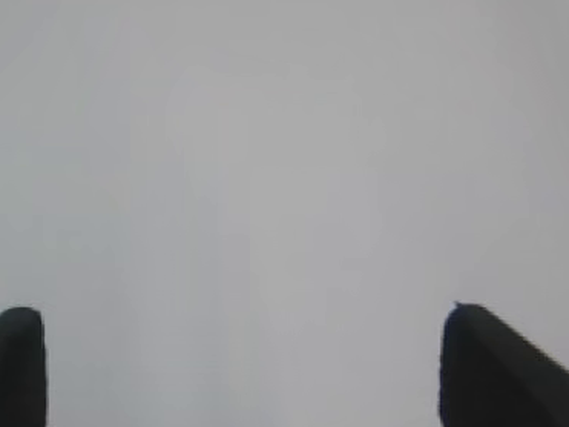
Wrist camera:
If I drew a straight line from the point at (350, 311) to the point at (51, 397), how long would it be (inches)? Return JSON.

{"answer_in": 6.0}

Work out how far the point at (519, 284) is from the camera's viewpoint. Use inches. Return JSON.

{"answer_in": 15.7}

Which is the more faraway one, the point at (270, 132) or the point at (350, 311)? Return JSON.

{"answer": "point at (270, 132)"}

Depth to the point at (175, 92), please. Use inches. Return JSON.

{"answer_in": 18.8}

